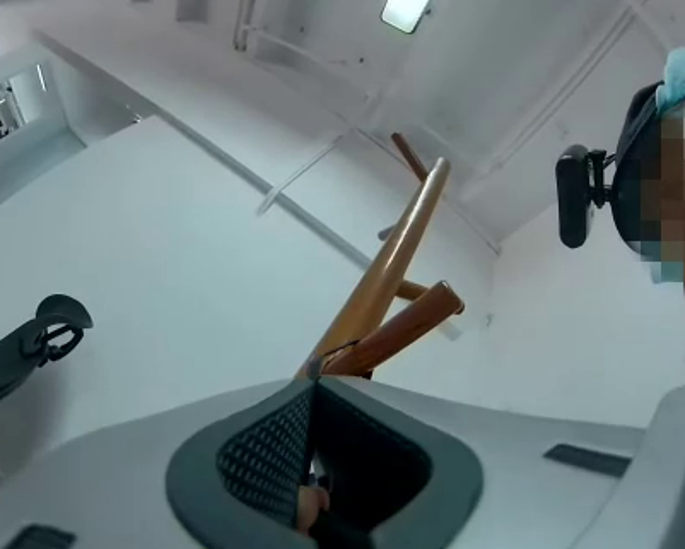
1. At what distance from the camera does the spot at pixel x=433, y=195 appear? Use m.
0.322
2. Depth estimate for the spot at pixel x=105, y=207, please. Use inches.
33.0
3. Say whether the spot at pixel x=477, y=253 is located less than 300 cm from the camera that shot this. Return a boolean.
true
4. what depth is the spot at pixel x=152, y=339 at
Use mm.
758
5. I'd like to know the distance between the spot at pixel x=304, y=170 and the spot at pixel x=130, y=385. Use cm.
131.5
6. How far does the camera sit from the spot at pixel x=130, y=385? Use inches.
26.1
